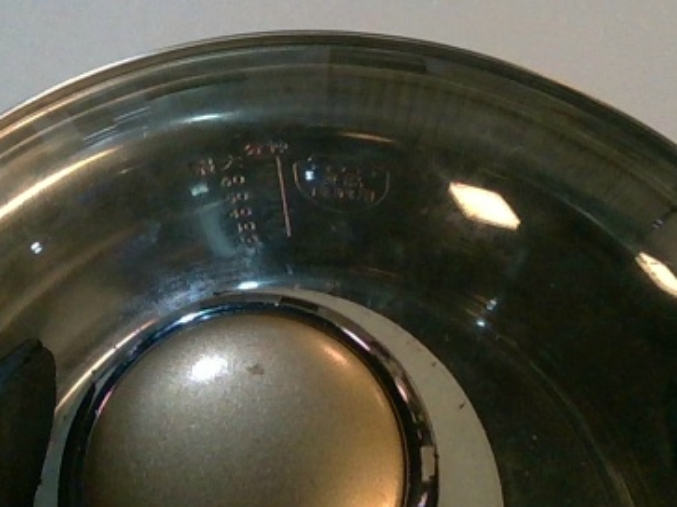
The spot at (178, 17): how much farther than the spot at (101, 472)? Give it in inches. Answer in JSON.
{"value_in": 12.3}
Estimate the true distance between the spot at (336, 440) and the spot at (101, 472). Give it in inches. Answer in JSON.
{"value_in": 1.1}
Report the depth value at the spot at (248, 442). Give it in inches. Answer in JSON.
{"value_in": 3.4}
